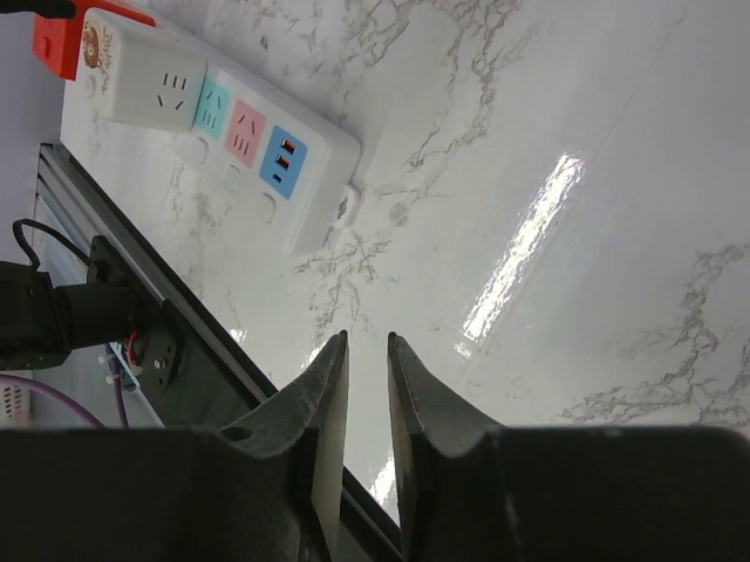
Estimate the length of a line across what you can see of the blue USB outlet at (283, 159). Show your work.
Actual size ≈ 3.2 cm
Edges: (274, 187), (291, 136)
Apparent size = √((291 − 274)² + (187 − 136)²) = 54 px
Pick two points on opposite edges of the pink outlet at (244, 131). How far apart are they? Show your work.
Actual size ≈ 3.2 cm
Edges: (237, 157), (251, 108)
Apparent size = √((251 − 237)² + (157 − 108)²) = 51 px
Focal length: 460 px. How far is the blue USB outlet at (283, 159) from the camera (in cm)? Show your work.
Distance from the camera = focal length × actual size ÷ apparent size = 460 × 3.2 ÷ 54 = 27.3 cm
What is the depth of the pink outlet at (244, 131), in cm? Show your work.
Distance from the camera = focal length × actual size ÷ apparent size = 460 × 3.2 ÷ 51 = 28.9 cm
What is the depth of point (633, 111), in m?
0.183
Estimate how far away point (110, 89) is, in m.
0.276
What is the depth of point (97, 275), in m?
0.497
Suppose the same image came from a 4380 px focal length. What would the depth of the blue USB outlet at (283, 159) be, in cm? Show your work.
Distance from the camera = focal length × actual size ÷ apparent size = 4380 × 3.2 ÷ 54 = 259.6 cm
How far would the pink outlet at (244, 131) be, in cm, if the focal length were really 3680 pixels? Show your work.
Distance from the camera = focal length × actual size ÷ apparent size = 3680 × 3.2 ÷ 51 = 230.9 cm
